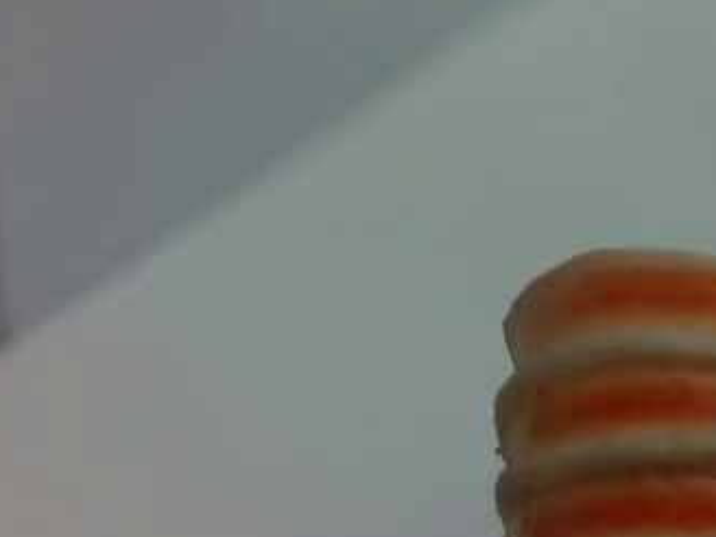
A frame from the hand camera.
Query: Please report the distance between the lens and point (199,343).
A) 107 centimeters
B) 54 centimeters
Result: B
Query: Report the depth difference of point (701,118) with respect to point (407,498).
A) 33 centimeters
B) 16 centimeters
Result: B
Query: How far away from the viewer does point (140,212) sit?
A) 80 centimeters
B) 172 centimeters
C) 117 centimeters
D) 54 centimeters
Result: D
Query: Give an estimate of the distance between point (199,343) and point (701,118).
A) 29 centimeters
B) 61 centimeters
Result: A
